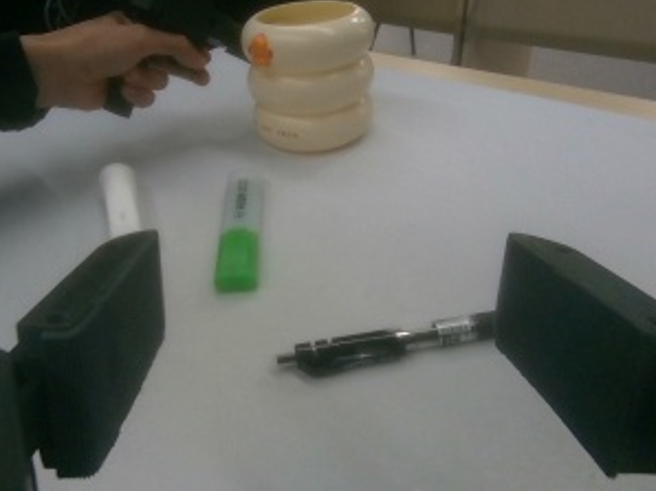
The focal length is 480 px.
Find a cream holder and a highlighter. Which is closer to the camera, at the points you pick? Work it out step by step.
Cream holder: pixel (307, 38), depth: about 33.6 cm
Highlighter: pixel (238, 243), depth: about 28.2 cm
Compare the depths: 28.2 < 33.6
Answer: highlighter
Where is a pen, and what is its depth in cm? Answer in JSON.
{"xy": [322, 357], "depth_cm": 21.6}
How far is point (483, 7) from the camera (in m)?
1.623
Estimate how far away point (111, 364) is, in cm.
7.2
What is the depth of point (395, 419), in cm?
19.8
